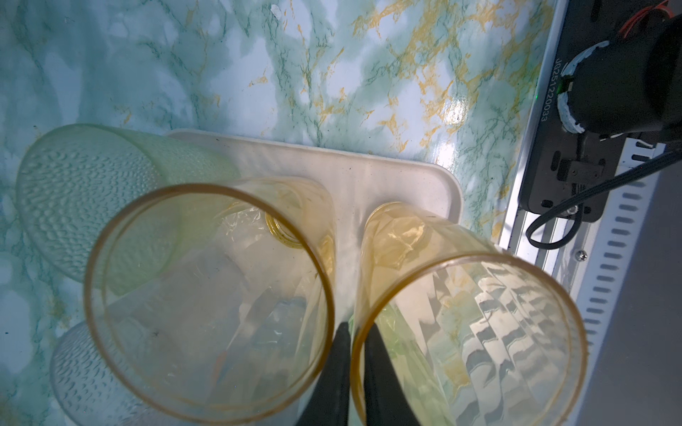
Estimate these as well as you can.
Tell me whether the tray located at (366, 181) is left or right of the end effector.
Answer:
right
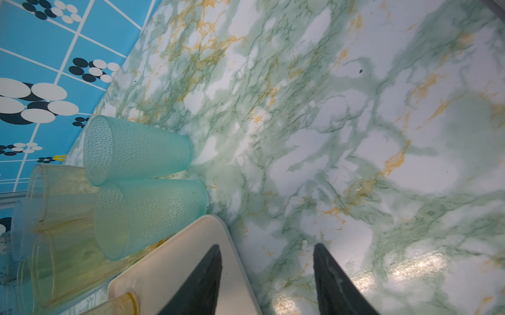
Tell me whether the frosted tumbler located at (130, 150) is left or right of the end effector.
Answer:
left
